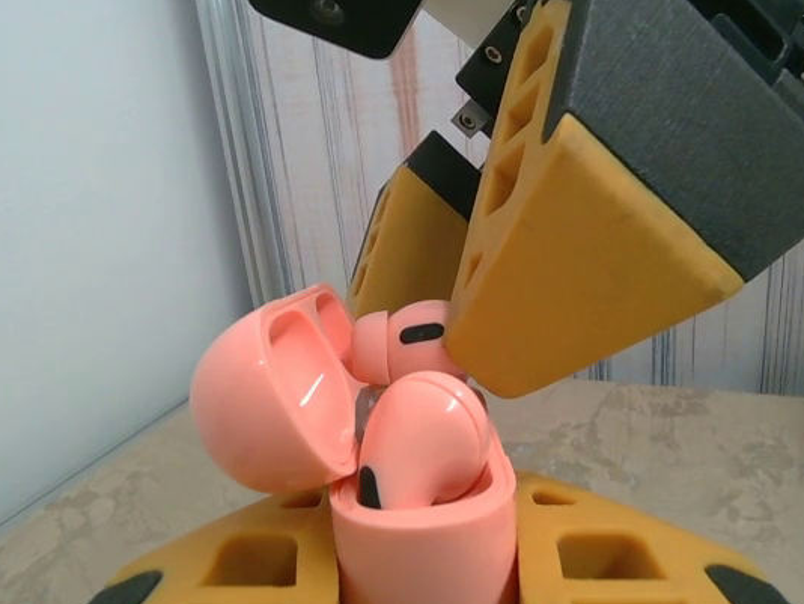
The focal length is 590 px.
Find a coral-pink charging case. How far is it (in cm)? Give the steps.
Position in the image: (273, 386)
Edges: (262, 307), (292, 490)
Apparent size = sqrt((292 - 262)^2 + (490 - 307)^2) = 185 px
Physical size: about 2.1 cm
Depth = focal length * physical size / apparent size = 590 * 2.1 / 185 = 6.7 cm
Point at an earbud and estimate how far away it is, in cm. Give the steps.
Position in the image: (423, 452)
Edges: (363, 440), (490, 440)
Apparent size = 490 - 363 = 127 px
Physical size: about 1.5 cm
Depth = focal length * physical size / apparent size = 590 * 1.5 / 127 = 7.0 cm
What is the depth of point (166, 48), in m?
0.78
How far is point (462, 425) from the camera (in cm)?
6.6
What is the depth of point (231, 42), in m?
0.78
